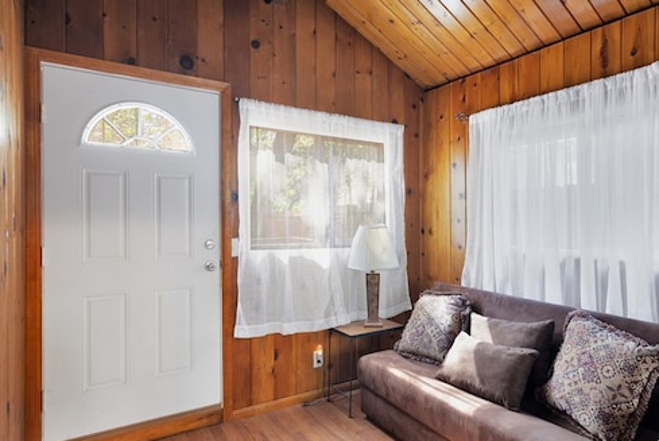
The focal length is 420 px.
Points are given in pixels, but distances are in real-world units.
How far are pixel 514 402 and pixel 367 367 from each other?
3.12 feet

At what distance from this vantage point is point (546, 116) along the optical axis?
256 centimetres

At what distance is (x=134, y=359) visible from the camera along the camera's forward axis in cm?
251

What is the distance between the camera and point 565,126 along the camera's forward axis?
246cm

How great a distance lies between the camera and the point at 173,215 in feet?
8.54

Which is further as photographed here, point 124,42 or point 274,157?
point 274,157

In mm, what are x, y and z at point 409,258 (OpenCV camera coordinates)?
(687, 320, 3581)

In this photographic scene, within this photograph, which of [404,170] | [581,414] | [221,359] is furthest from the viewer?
[404,170]

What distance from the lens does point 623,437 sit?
1.70 m

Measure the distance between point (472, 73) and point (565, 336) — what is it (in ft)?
6.50

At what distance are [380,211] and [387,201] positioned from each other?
101mm

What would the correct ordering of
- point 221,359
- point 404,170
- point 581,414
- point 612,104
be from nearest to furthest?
1. point 581,414
2. point 612,104
3. point 221,359
4. point 404,170

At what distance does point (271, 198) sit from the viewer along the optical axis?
2888 millimetres

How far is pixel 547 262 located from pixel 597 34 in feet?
4.49

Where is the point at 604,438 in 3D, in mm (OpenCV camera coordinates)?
(1117, 884, 1682)

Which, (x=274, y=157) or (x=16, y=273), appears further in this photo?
(x=274, y=157)

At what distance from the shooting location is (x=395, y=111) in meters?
3.45

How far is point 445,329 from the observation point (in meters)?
2.65

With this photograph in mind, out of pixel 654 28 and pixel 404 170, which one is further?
pixel 404 170

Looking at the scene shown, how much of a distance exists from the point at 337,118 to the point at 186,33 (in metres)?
1.15

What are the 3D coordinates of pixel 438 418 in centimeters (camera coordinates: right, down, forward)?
(55, 99, 211)

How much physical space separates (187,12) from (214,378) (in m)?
2.31

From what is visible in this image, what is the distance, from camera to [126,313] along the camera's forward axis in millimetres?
2490
